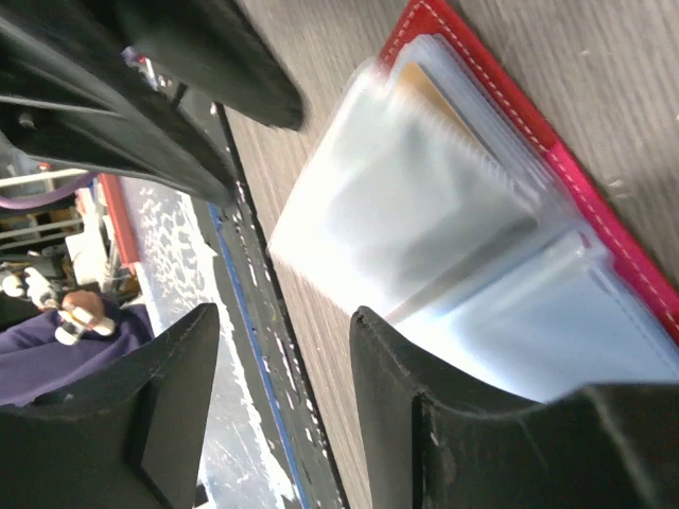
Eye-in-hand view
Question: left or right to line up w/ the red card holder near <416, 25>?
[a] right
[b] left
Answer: a

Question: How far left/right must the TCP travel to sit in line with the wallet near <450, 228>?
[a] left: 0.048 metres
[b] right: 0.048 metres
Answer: b

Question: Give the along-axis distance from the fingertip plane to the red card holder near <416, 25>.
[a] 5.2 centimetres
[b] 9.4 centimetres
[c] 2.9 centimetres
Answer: a

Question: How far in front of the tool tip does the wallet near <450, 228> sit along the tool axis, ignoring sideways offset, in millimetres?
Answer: 8 millimetres

